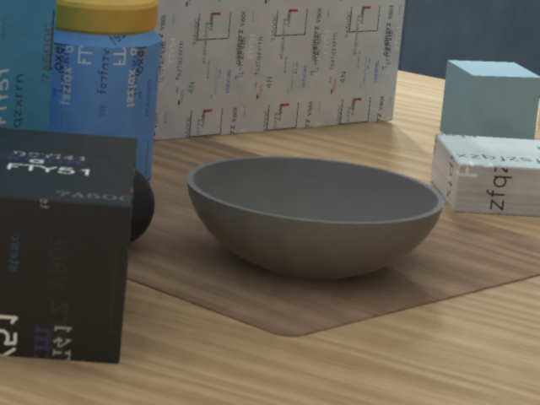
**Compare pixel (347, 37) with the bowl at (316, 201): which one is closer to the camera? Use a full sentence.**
Of pixel (347, 37) and the bowl at (316, 201), the one in front from the camera's view is the bowl at (316, 201).

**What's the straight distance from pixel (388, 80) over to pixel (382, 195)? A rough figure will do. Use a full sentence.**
From pixel (388, 80) to pixel (382, 195) it is 1 ft.

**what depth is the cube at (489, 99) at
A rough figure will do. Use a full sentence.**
Seen from the camera, the cube at (489, 99) lies at a depth of 4 ft.

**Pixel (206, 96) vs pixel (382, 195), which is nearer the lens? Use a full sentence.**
In the depth comparison of pixel (206, 96) and pixel (382, 195), the closer one is pixel (382, 195).

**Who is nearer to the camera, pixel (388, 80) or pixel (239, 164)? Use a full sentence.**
Of pixel (388, 80) and pixel (239, 164), the one in front from the camera's view is pixel (239, 164).

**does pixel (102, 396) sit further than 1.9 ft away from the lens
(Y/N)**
Y

